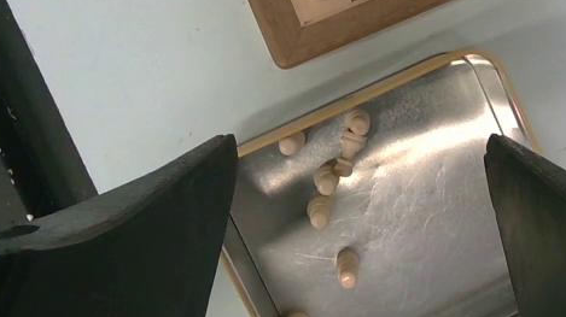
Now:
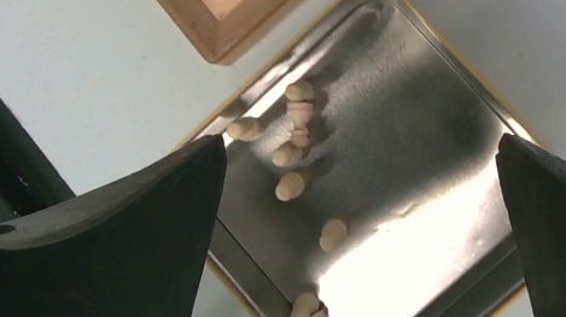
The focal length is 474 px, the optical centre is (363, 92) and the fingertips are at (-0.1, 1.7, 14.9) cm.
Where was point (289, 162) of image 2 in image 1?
[328, 187]
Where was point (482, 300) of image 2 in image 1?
out of view
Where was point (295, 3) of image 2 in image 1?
[382, 33]
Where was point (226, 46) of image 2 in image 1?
[301, 56]
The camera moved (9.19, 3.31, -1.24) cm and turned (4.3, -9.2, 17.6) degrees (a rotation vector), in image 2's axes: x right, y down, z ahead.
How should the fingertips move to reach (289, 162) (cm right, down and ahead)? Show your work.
Match in image 1: (328, 187)
Lens distortion: small
Corrected for the turn = (328, 187) rotated by (-4.3, 9.2, -17.6) degrees = (440, 219)
Disparity in x = 440 − 289 = 151 px
Pixels from centre = 440 − 363 = 77 px
Depth = (focal length × move right − pixels from centre × move ahead) / disparity = (474 × 9.19 − 77 × (-1.24)) / 151 = (4356.06 − (-95.48)) / 151 = 4451.54 / 151 = 29.5 cm
Right of the camera = (x − centre x) × depth / focal length = (289 − 363) × 29.5 / 474 = -4.6 cm
Down from the camera = (y − centre y) × depth / focal length = (162 − 92) × 29.5 / 474 = 4.4 cm
Offset = (right, down, depth) − fingertips = (-4.6, 4.4, 29.5) − (-0.1, 1.7, 14.9) = (-4.5, 2.7, 14.6) cm
Between the fingers? no
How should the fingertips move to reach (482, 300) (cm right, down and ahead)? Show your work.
Match in image 1: out of view, so can't triangulate
Depth ≈ 26.6 cm
Right of the camera = (x − centre x) × depth / focal length = (482 − 363) × 26.6 / 474 = 6.7 cm
Down from the camera = (y − centre y) × depth / focal length = (300 − 92) × 26.6 / 474 = 11.7 cm
Offset = (right, down, depth) − fingertips = (6.7, 11.7, 26.6) − (-0.1, 1.7, 14.9) = (6.8, 10.0, 11.7) cm
Between the fingers? no
